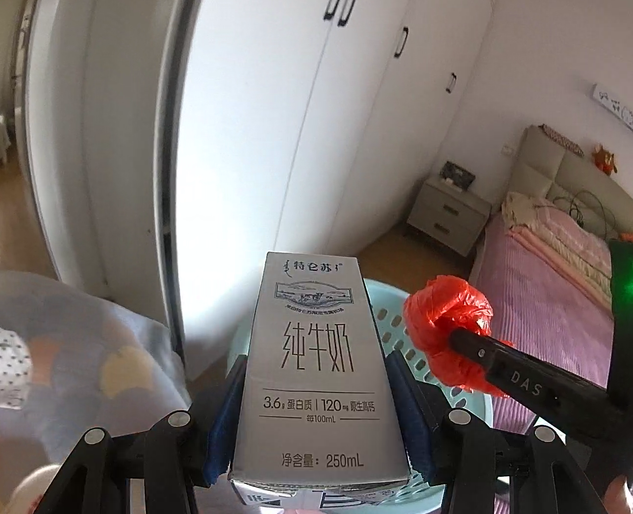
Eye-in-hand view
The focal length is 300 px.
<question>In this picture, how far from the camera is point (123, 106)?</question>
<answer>About 469 mm.</answer>
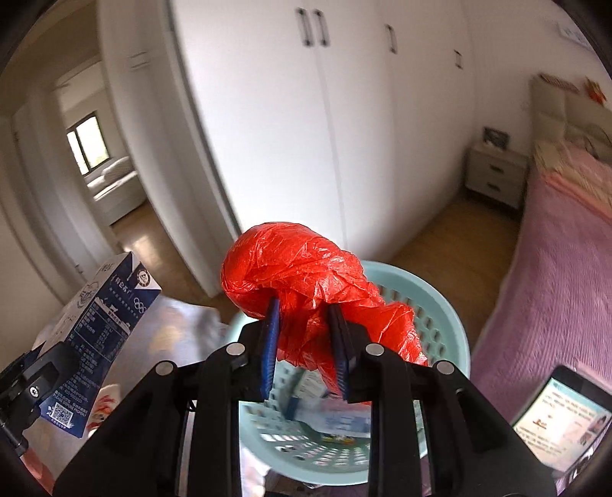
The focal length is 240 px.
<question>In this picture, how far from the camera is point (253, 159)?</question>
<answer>About 503 mm.</answer>
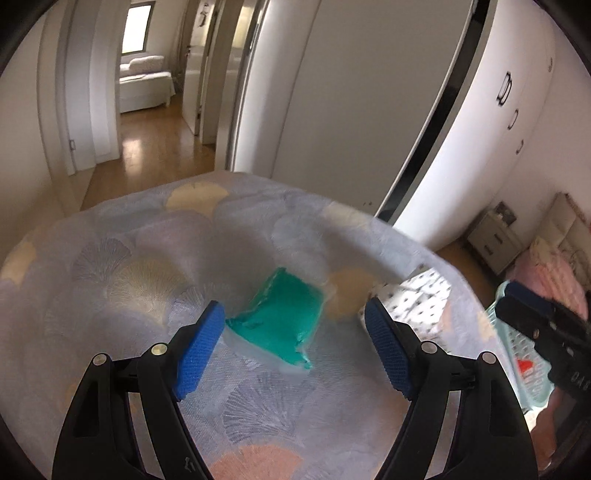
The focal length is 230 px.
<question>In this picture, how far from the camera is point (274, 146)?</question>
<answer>About 893 mm.</answer>
